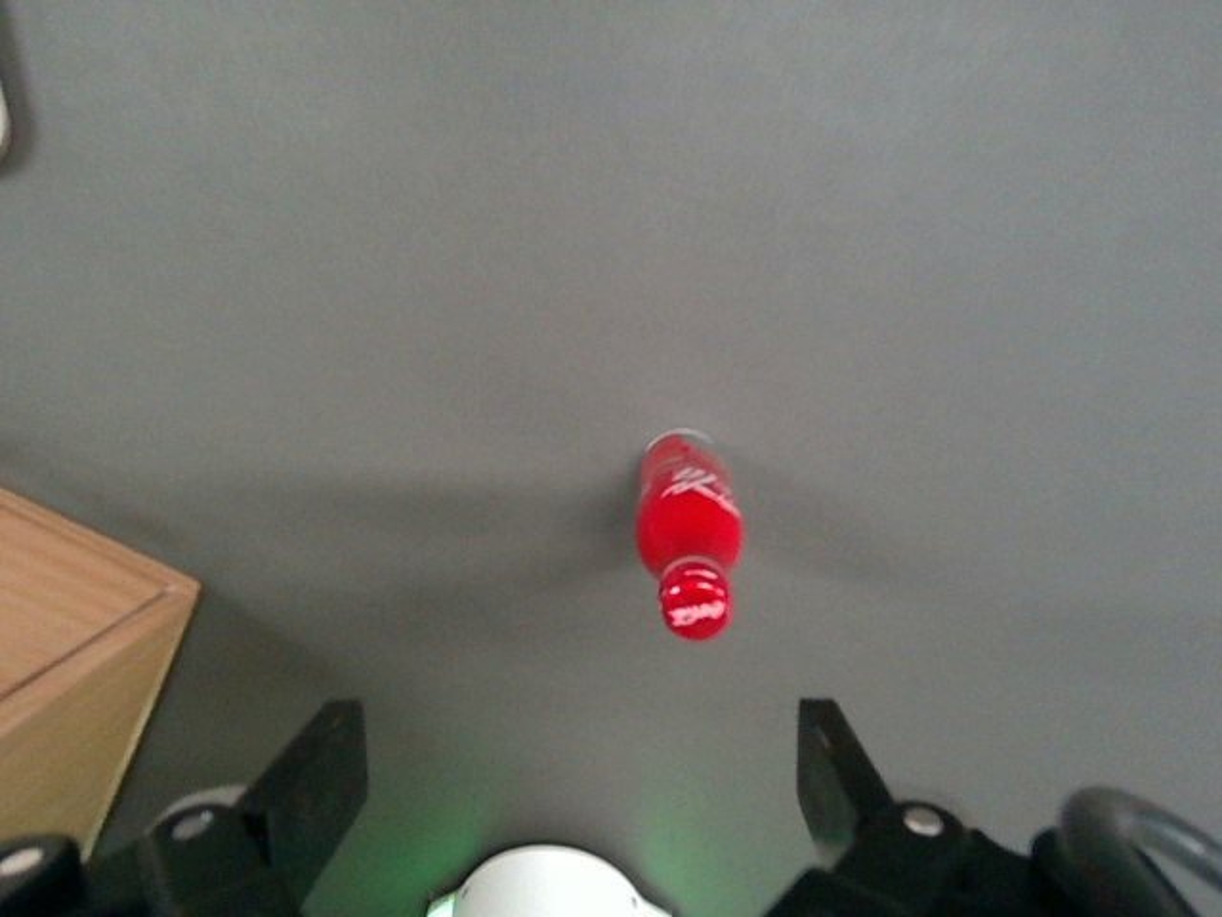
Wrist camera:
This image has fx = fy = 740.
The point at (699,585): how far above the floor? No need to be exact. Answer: 20 centimeters
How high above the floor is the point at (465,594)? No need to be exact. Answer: 0 centimeters
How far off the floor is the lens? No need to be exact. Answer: 44 centimeters
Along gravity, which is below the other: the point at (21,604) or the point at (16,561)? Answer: The point at (16,561)
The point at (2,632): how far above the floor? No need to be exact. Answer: 10 centimeters
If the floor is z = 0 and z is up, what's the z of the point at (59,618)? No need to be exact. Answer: 8 centimeters
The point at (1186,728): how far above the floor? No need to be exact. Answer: 0 centimeters
